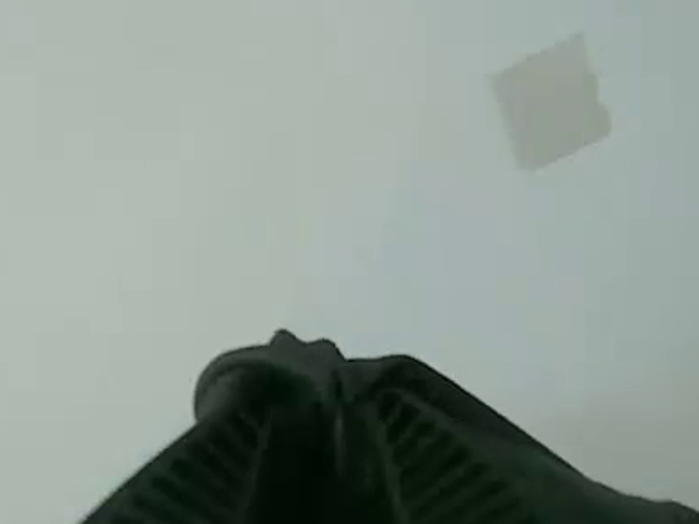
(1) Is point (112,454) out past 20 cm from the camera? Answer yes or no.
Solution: Yes.
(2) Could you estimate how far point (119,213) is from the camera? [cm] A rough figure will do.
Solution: Approx. 41 cm.
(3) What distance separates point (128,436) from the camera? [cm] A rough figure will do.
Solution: Approx. 43 cm.
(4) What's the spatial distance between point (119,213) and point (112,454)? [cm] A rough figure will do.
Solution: Approx. 13 cm.
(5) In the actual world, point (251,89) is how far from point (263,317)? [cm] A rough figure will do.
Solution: Approx. 12 cm.
